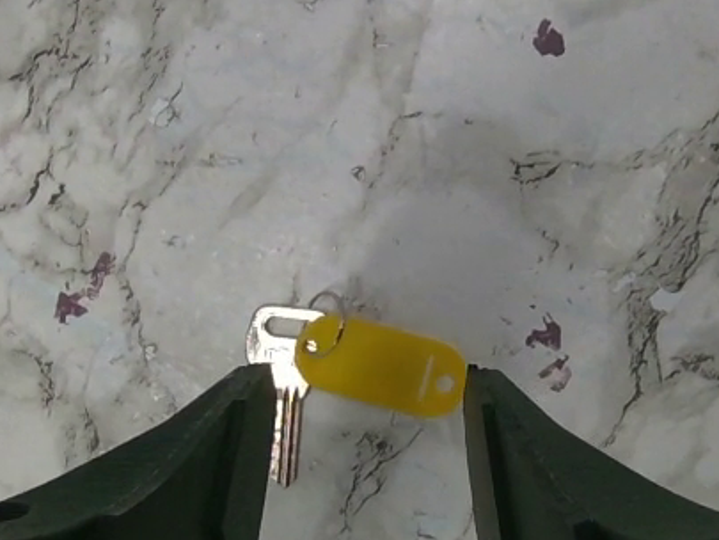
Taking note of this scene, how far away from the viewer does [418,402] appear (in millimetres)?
192

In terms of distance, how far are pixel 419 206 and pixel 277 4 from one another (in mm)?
65

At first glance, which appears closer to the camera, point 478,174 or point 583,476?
point 583,476

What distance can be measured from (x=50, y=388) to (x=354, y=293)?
0.094 meters

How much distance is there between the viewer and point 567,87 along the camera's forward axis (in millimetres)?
181

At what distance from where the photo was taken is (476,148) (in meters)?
0.185

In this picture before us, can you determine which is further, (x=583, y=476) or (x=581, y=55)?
(x=581, y=55)

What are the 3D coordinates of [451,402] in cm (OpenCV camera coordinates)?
(2.6, 3.7, 19.2)

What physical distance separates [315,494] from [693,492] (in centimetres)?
10.9

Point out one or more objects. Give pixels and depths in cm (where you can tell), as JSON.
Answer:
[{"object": "silver blade", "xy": [284, 404]}, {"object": "yellow key", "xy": [380, 363], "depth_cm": 19.0}]

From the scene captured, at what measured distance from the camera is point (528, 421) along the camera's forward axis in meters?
0.106

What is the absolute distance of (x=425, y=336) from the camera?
0.192 meters

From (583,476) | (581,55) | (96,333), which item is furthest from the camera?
(96,333)

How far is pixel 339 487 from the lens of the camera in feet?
0.657

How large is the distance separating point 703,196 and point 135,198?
15.4 centimetres

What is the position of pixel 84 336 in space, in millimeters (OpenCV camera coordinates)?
(-79, 19, 203)

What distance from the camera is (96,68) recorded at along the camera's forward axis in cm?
19.4

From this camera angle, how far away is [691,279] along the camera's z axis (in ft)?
0.601
